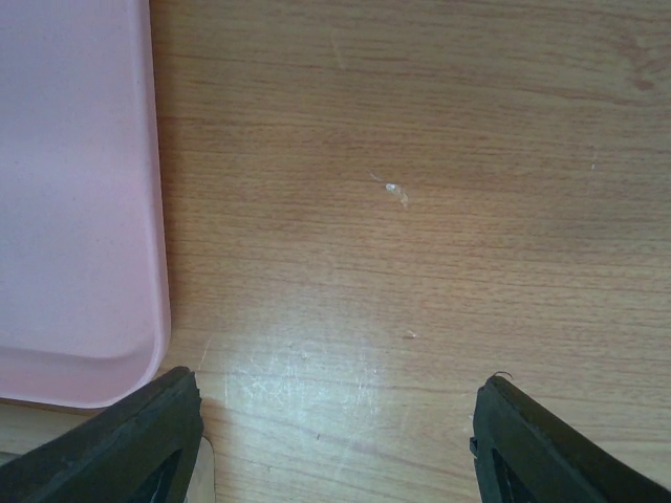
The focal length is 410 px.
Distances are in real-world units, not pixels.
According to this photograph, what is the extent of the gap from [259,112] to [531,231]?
3.37 inches

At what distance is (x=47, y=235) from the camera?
136 millimetres

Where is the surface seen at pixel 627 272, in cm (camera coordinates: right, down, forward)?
(8.5, 0.6, 11.8)

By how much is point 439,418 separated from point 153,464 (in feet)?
0.319

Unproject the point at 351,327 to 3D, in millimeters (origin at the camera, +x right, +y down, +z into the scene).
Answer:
(5, 25, 134)

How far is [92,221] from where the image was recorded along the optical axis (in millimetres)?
133

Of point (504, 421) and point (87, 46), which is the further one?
point (87, 46)

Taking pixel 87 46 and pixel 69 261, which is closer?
pixel 87 46

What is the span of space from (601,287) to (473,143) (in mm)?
58

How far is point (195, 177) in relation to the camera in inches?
4.96

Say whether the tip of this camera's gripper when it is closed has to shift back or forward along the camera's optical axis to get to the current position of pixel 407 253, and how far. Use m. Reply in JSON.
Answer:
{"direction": "forward", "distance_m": 0.029}

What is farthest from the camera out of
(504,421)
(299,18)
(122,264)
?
(122,264)

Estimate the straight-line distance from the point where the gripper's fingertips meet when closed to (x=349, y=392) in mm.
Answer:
49

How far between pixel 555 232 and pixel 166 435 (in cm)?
11.1

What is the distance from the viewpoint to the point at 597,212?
0.376 feet

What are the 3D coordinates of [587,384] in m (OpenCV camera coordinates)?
(0.080, 0.043, 0.130)

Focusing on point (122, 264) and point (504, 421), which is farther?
point (122, 264)

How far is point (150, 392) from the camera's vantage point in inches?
2.97

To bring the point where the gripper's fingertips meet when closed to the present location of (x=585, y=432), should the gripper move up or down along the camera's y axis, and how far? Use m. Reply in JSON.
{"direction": "down", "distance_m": 0.026}

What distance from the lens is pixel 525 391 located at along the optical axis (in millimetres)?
133

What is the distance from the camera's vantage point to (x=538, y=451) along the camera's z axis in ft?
0.212

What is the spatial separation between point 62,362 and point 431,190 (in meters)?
0.143

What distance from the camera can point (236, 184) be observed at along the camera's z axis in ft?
0.411

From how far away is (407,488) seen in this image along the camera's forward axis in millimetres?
150

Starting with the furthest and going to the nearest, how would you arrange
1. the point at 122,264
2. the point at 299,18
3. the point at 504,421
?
the point at 122,264 → the point at 299,18 → the point at 504,421

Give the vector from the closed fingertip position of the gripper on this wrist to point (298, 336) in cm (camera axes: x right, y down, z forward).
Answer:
(-1.4, -0.5, 4.2)

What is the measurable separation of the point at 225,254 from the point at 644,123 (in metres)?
0.124
